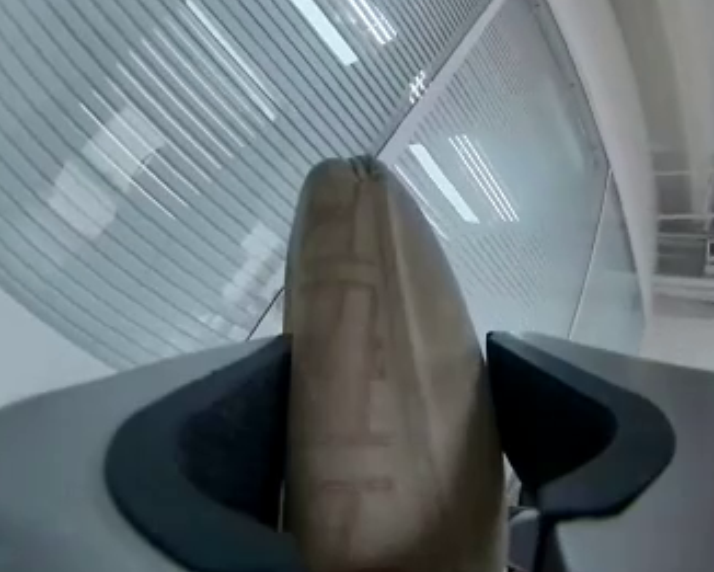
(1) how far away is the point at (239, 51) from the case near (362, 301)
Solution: About 18.0 inches
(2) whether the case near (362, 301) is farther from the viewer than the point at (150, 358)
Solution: No
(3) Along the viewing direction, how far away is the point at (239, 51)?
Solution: About 14.7 inches
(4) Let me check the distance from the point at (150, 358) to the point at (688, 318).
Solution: About 161.1 inches
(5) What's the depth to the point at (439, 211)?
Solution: About 25.9 inches
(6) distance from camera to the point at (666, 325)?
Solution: About 103.0 inches
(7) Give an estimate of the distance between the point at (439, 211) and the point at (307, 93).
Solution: About 14.1 inches
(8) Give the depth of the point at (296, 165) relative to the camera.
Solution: About 18.4 inches
